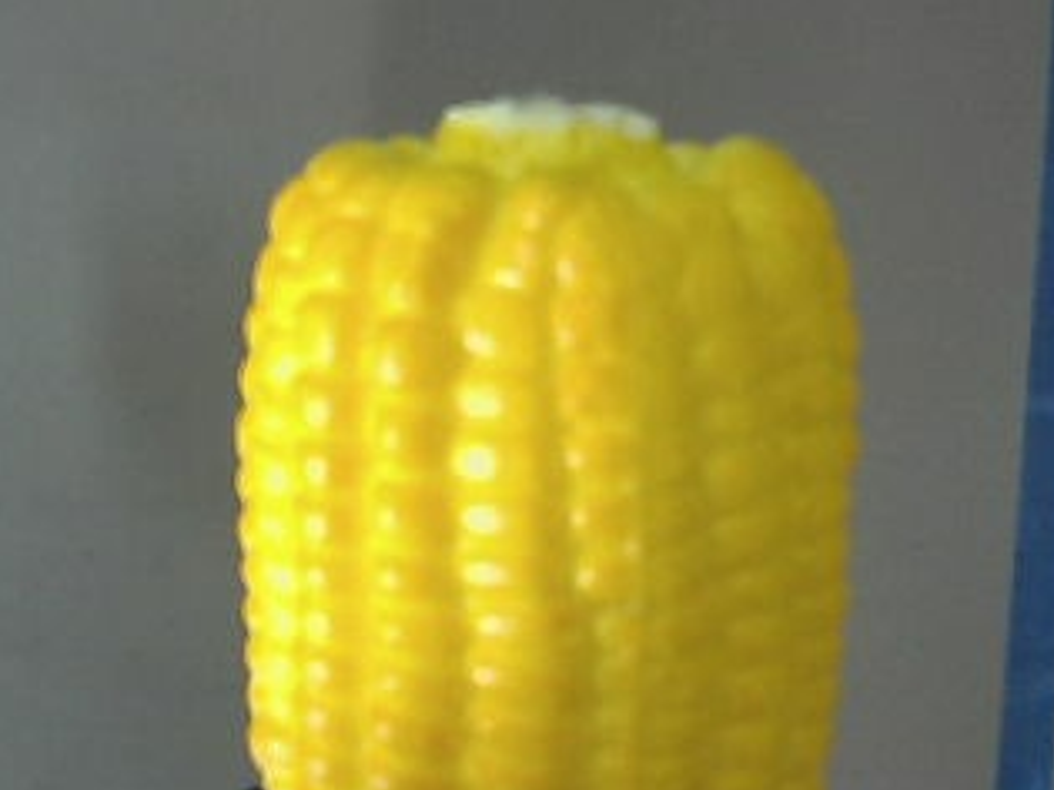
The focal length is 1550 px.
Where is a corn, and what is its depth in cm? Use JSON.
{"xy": [547, 383], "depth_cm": 11.3}
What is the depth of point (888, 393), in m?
0.233
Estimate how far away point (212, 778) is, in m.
0.231
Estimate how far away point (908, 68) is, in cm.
22.5
